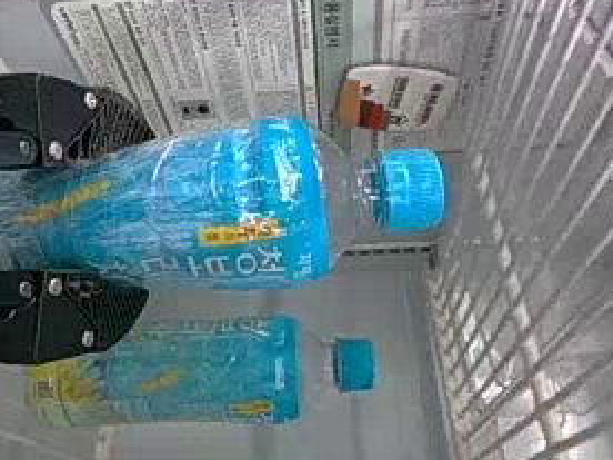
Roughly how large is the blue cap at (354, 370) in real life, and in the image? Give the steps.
Physical size: about 2.9 cm
Edges: (354, 338), (354, 390)
Size in the image = 390 - 338 = 52 px
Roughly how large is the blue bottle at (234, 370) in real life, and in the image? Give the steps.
Physical size: about 20.2 cm
Edges: (27, 373), (373, 368)
Size in the image = sqrt((373 - 27)^2 + (373 - 368)^2) = 346 px
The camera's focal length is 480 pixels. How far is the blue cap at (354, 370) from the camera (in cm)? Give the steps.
Depth = focal length * physical size / size in the image = 480 * 2.9 / 52 = 26.8 cm
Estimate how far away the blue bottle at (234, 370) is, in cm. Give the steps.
Depth = focal length * physical size / size in the image = 480 * 20.2 / 346 = 28.0 cm
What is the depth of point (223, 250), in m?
0.12
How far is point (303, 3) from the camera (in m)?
0.25
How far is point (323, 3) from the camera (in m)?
0.25
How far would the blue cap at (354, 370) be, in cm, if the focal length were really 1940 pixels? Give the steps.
Depth = focal length * physical size / size in the image = 1940 * 2.9 / 52 = 108.2 cm
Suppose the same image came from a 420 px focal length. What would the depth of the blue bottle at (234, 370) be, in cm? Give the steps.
Depth = focal length * physical size / size in the image = 420 * 20.2 / 346 = 24.5 cm
